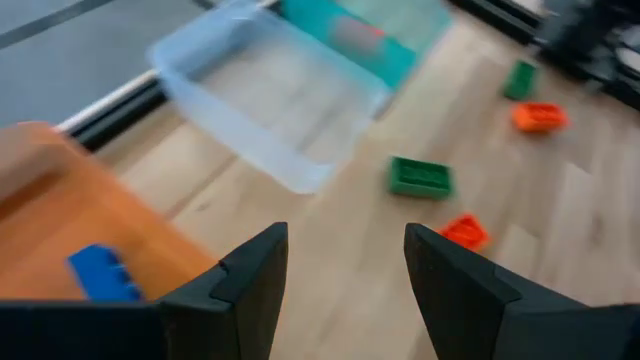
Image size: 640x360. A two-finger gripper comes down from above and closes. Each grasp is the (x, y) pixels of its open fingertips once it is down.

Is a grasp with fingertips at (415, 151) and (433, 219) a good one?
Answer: Yes

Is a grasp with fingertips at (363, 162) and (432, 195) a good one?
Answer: No

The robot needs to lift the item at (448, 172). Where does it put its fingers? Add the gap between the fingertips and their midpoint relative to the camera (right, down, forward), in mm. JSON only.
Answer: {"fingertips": [[416, 154], [418, 214]], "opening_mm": 72, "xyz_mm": [98, 0, 335]}

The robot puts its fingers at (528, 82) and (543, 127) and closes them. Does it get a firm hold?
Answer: No

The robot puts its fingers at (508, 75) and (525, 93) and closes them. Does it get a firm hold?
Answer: No

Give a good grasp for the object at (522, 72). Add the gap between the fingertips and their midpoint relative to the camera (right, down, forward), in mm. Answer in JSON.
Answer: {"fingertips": [[500, 75], [533, 93]], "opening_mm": 53, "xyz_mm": [277, -141, 458]}

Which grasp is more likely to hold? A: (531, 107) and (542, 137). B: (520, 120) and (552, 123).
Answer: A

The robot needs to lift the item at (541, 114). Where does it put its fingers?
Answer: [[524, 100], [548, 143]]

